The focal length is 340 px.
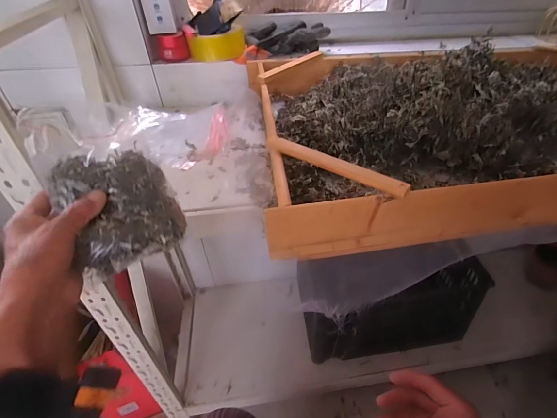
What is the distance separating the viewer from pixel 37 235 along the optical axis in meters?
0.316

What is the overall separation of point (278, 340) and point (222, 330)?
0.177m

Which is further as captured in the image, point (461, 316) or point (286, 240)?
point (461, 316)

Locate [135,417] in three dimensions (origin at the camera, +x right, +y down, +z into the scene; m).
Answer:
(-0.414, 0.612, 1.005)

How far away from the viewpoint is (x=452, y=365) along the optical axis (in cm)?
98.7

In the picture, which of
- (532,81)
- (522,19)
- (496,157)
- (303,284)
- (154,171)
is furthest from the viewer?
(303,284)

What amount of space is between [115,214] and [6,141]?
0.581ft

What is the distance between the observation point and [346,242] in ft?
1.343

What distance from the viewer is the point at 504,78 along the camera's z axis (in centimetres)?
72.1

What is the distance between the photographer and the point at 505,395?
1018 mm

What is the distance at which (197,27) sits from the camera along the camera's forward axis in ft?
2.558

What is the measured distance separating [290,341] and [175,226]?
30.32 inches

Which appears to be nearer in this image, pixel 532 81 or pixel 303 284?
pixel 532 81

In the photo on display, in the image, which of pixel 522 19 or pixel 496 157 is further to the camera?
pixel 522 19

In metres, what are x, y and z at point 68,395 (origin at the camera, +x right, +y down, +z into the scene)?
(-0.174, 0.157, 0.296)

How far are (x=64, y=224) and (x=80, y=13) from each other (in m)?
0.533

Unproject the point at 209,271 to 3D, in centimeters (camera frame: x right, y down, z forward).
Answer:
(-23.3, 21.9, 120.0)

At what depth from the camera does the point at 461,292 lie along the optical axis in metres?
0.973

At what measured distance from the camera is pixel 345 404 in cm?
102.2

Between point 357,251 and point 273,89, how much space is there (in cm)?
51.9

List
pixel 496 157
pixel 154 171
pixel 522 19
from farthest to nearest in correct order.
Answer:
pixel 522 19 → pixel 496 157 → pixel 154 171

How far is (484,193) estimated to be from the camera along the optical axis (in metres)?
0.391

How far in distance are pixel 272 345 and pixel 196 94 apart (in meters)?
0.726
